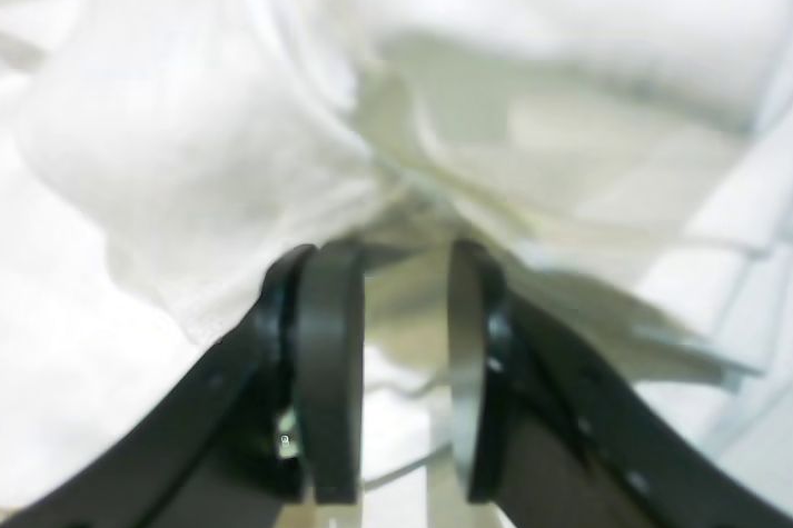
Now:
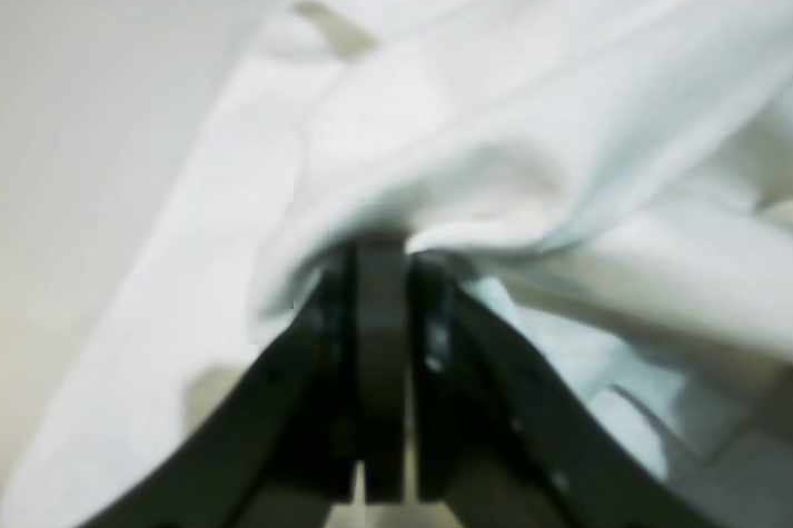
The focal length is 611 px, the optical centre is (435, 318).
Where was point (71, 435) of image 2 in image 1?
out of view
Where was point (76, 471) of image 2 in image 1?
out of view
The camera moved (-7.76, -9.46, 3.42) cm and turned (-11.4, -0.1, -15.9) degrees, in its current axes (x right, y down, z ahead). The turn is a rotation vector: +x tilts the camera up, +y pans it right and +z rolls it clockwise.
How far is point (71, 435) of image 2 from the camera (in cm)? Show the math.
Match in image 1: out of view, so can't triangulate
Depth ≈ 14.3 cm
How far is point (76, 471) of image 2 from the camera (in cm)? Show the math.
Match in image 1: out of view, so can't triangulate
Depth ≈ 14.3 cm
